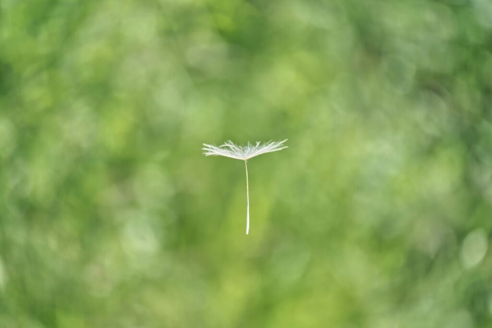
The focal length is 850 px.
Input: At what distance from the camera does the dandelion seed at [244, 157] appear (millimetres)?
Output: 125 mm
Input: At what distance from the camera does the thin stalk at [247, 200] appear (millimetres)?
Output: 131 mm
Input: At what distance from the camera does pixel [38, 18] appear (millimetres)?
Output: 134 mm
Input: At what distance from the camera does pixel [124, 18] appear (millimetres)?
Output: 132 mm
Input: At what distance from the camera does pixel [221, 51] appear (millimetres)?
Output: 131 mm
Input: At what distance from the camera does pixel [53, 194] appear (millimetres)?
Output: 133 mm
